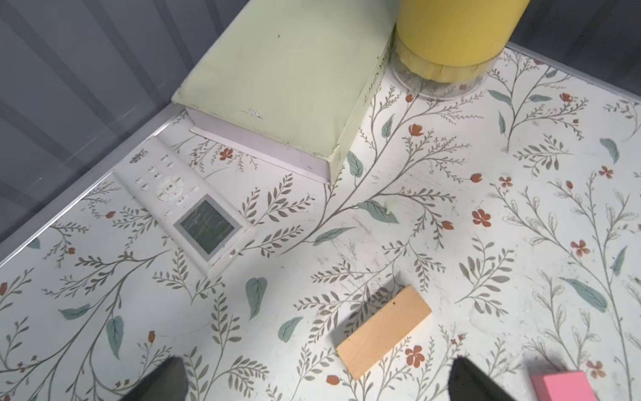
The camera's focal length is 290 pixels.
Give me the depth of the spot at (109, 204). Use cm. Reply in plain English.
Its depth is about 28.5 cm.
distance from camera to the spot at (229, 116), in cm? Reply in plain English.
That's 27.0 cm.
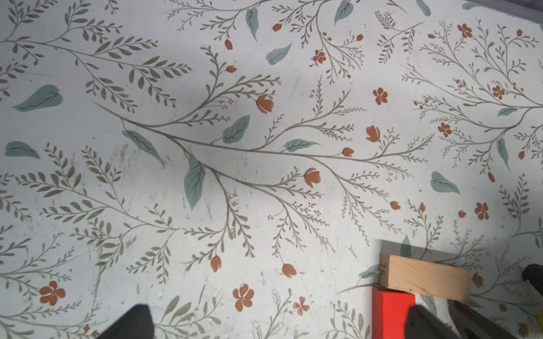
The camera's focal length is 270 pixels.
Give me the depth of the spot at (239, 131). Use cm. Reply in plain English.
Its depth is about 23.0 cm.
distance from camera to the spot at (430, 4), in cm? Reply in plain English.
That's 30.0 cm.
